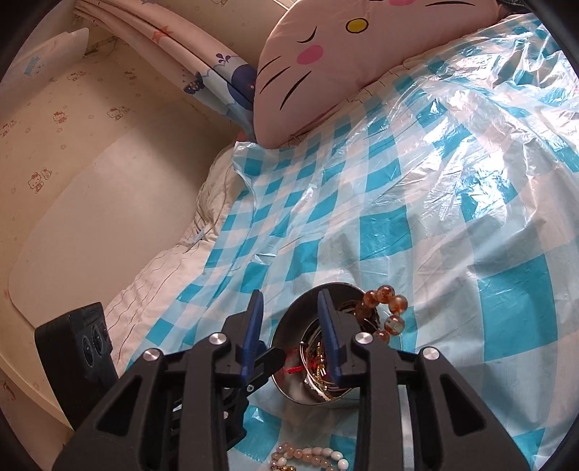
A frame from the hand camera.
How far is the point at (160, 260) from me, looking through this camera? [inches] 23.9
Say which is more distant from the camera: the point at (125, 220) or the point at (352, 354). point at (125, 220)
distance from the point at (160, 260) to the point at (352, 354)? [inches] 27.0
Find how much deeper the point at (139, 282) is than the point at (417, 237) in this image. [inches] 13.5
